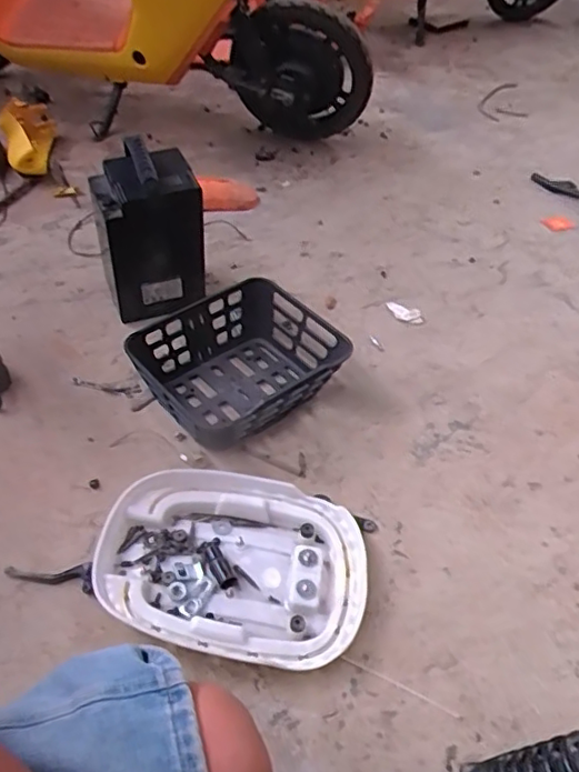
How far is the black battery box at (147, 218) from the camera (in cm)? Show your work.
Endpoints: (134, 136), (167, 315)
Actual size ~ 31.9 cm
Apparent size = sqrt((167 - 134)**2 + (315 - 136)**2) = 182 px
Focal length ~ 630 px
Distance = focal length * actual size / apparent size = 630 * 31.9 / 182 = 110.4 cm
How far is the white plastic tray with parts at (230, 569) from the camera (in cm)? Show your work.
Endpoints: (97, 538), (367, 592)
Actual size ~ 37.9 cm
Apparent size = sqrt((367 - 97)**2 + (592 - 538)**2) = 275 px
Distance = focal length * actual size / apparent size = 630 * 37.9 / 275 = 86.8 cm
